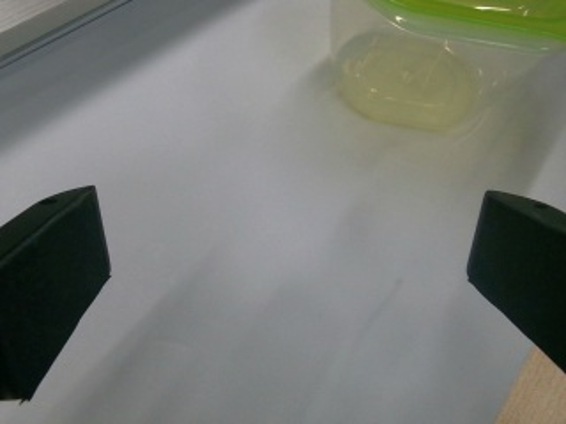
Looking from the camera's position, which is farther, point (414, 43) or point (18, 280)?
point (414, 43)

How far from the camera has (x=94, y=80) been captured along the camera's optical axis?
6.81 inches

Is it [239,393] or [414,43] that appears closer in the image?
[239,393]

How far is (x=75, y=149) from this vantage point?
0.501ft

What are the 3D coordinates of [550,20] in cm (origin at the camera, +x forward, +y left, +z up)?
(11.6, -7.8, 5.6)

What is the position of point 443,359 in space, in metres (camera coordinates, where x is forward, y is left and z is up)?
(0.125, -0.051, -0.047)

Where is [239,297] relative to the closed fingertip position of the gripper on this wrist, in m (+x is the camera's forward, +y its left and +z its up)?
(0.017, 0.018, -0.027)

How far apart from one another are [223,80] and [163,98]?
3.0 cm

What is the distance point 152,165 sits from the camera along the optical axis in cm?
15.3

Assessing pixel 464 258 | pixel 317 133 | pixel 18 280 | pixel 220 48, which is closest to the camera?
pixel 18 280

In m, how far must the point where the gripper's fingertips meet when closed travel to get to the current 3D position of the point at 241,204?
0.041

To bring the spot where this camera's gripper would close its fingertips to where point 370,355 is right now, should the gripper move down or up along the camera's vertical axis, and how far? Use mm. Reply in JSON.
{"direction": "down", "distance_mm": 44}

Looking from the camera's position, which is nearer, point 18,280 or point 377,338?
point 18,280

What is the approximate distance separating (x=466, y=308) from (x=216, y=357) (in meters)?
0.086

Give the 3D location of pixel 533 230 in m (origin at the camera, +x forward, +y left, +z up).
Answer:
(0.077, -0.048, -0.004)

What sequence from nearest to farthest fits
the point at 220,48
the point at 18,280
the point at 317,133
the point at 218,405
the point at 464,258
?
the point at 18,280 < the point at 218,405 < the point at 464,258 < the point at 317,133 < the point at 220,48

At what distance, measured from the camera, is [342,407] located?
115 mm

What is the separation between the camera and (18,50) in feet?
0.560

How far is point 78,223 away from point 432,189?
0.436 feet

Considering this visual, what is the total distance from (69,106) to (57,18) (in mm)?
50

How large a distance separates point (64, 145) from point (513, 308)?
0.162 m

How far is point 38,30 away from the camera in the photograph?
0.172m

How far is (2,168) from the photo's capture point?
5.68 inches

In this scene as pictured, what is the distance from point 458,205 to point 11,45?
20.7cm

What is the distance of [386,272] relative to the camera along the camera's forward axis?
0.455 feet

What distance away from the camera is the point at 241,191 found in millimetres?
150

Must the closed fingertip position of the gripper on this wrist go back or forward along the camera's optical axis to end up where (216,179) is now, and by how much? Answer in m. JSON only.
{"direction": "forward", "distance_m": 0.040}
